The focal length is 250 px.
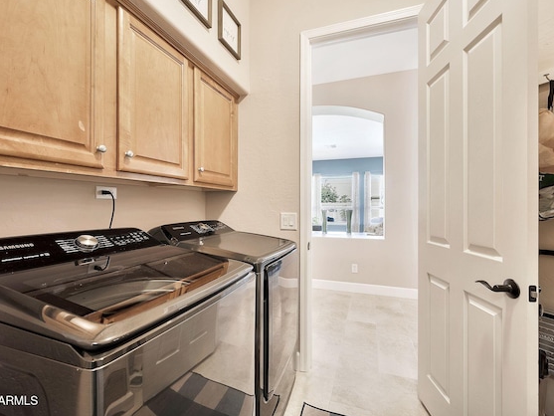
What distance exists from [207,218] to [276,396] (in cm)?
129

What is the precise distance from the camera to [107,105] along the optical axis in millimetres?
999

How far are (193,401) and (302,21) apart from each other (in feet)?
7.26

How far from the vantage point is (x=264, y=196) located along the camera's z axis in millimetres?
1904

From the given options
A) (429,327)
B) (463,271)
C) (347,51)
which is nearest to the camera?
(463,271)

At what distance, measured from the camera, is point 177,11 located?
1.23 m

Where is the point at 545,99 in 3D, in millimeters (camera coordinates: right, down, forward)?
(1217, -493, 1110)

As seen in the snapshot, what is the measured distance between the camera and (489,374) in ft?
3.21

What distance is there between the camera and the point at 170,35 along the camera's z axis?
126 centimetres

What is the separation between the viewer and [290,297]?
1.51 m

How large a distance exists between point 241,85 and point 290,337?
5.64 feet

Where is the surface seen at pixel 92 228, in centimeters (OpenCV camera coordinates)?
(-89, 10, 125)

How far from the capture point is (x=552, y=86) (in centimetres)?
107

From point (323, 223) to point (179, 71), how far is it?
3.62 metres

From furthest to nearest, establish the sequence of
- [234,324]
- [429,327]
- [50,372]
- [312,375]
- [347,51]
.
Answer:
[347,51]
[312,375]
[429,327]
[234,324]
[50,372]

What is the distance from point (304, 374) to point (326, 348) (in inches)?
15.0

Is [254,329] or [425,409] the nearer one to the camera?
[254,329]

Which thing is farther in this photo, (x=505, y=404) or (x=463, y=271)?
(x=463, y=271)

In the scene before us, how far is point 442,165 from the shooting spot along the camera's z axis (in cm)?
127

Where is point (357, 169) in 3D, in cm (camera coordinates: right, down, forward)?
(209, -99, 650)

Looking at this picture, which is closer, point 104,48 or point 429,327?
point 104,48

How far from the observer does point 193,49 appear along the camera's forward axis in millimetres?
1378

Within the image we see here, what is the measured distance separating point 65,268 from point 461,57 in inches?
68.8
